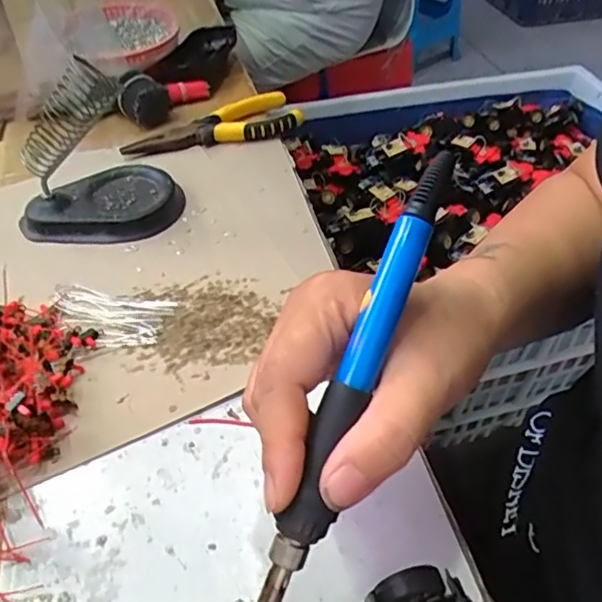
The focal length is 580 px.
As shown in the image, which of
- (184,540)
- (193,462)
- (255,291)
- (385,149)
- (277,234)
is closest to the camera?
(184,540)

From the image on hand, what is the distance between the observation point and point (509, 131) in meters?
1.207

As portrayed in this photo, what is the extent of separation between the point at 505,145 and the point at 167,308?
1016 mm

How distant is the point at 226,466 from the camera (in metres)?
0.304

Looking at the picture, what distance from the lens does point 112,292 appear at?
391 mm

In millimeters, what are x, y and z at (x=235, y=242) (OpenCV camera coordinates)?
(-48, -43, 426)

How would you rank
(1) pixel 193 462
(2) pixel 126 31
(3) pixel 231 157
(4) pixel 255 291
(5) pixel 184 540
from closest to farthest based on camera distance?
(5) pixel 184 540, (1) pixel 193 462, (4) pixel 255 291, (3) pixel 231 157, (2) pixel 126 31

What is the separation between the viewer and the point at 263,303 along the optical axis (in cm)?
38.0

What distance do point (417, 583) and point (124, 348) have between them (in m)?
0.215

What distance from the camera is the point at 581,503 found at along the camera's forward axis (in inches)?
10.50

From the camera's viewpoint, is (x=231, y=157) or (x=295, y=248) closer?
(x=295, y=248)

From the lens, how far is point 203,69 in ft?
1.949

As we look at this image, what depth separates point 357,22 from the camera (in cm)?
111.2

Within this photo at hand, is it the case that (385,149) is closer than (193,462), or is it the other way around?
(193,462)

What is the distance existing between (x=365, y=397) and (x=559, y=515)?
0.154m

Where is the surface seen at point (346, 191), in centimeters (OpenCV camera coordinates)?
(8.5, -20.3, 107.6)

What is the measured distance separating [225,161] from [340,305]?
322mm

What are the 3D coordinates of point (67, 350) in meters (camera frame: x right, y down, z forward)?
(-0.140, 0.030, 0.351)

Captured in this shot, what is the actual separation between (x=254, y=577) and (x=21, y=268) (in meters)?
0.278

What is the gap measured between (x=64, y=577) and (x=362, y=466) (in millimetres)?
170

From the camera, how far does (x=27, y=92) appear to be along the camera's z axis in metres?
0.548

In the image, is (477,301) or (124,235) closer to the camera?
(477,301)

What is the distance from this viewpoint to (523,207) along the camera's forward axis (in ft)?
1.187
